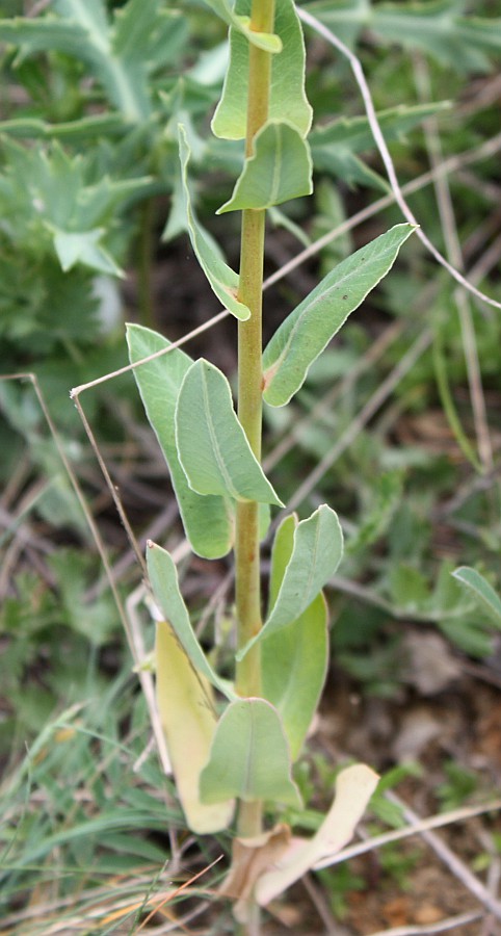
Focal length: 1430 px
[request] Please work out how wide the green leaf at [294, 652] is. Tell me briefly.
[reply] For the green leaf at [294, 652], the width is 1.6 centimetres.
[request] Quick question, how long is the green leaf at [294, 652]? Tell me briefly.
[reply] The span of the green leaf at [294, 652] along its longest direction is 5.9 centimetres.
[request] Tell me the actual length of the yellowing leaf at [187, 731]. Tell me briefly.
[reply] The real-world length of the yellowing leaf at [187, 731] comes to approximately 5.3 centimetres.
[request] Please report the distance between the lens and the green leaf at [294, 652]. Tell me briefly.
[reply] The camera is separated from the green leaf at [294, 652] by 34.9 centimetres.
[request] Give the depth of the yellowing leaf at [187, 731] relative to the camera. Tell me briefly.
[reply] In this image, the depth of the yellowing leaf at [187, 731] is roughly 35.3 centimetres.
